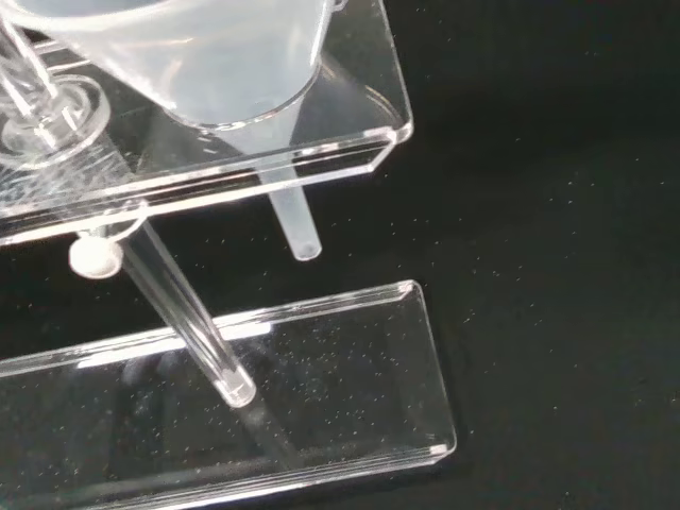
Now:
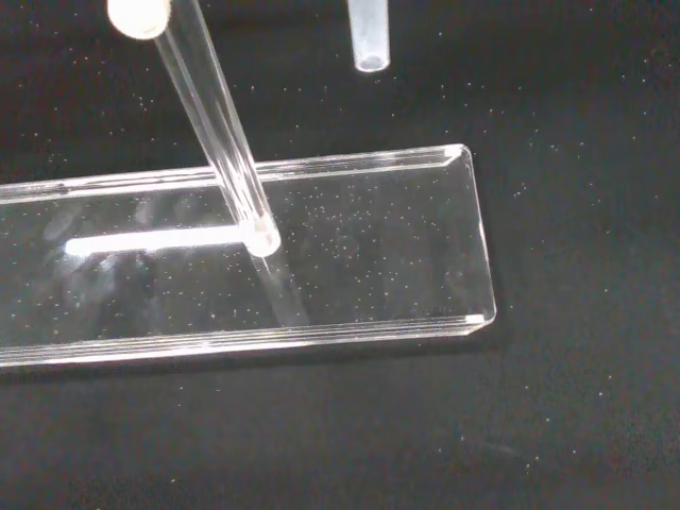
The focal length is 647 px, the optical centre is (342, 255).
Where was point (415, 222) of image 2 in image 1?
[377, 358]
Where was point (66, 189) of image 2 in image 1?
[59, 358]
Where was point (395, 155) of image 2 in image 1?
[354, 295]
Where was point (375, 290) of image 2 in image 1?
[345, 430]
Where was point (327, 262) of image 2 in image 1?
[300, 406]
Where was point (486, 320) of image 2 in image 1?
[448, 449]
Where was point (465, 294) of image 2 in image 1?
[427, 425]
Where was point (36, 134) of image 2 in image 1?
[30, 304]
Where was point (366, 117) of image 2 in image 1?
[326, 259]
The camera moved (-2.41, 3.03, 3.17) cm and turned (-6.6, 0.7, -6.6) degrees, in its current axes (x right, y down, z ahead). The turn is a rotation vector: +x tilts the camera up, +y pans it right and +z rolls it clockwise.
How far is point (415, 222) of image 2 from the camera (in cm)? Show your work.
In image 1: (377, 358)
Lens distortion: small
With the camera's turn undone = (377, 358) rotated by (6.6, -0.7, 6.6) degrees = (361, 286)
Disparity in y = 286 - 222 = 64 px
Pixels from centre = 286 - 255 = 31 px
Depth = (focal length * move down - pixels from centre * move ahead) / disparity = (647 * 3.03 - 31 * 3.17) / 64 = (1960.41 - 98.27) / 64 = 1862.14 / 64 = 29.1 cm
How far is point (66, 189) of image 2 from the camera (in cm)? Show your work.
In image 1: (59, 358)
Lens distortion: small
With the camera's turn undone = (59, 358) rotated by (6.6, -0.7, 6.6) degrees = (46, 250)
Disparity in y = 250 - 189 = 61 px
Pixels from centre = 250 - 255 = -5 px
Depth = (focal length * move down - pixels from centre * move ahead) / disparity = (647 * 3.03 - (-5) * 3.17) / 61 = (1960.41 - (-15.85)) / 61 = 1976.26 / 61 = 32.4 cm
